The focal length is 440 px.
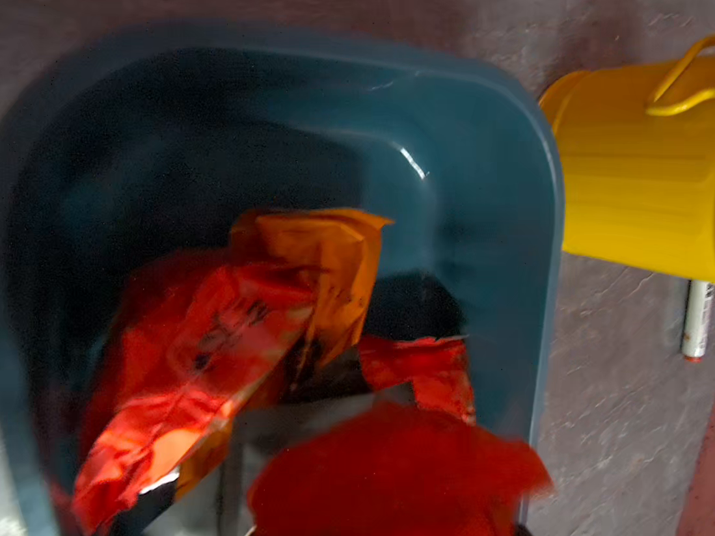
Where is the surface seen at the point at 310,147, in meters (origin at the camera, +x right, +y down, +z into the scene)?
(-0.017, -0.042, 0.171)

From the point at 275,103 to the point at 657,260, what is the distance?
0.171 metres

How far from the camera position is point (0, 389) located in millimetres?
86

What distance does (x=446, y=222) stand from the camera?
0.189 meters

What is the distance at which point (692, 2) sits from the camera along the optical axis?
10.77 inches

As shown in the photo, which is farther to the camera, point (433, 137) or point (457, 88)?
point (433, 137)

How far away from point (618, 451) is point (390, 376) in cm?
30.4

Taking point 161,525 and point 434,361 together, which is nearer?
point 161,525

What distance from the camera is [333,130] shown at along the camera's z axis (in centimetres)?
17.4

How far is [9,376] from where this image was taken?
0.087 meters

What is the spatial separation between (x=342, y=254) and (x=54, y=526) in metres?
0.101

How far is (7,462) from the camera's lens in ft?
0.292

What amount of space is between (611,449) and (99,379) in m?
0.388

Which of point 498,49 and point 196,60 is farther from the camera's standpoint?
point 498,49

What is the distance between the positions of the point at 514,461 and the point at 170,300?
3.36 inches

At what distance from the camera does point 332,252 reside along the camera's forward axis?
0.153 meters

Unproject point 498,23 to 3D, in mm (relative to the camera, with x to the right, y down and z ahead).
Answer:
(66, -105, 206)

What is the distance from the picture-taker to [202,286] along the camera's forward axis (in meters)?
0.109

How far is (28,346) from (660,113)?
0.201m

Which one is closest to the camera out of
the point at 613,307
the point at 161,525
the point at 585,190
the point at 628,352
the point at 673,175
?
the point at 161,525

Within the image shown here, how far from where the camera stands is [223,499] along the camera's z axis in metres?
0.124

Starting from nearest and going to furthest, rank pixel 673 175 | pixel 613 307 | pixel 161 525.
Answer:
pixel 161 525 → pixel 673 175 → pixel 613 307

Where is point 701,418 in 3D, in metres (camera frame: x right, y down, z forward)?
(0.368, 0.151, 0.434)
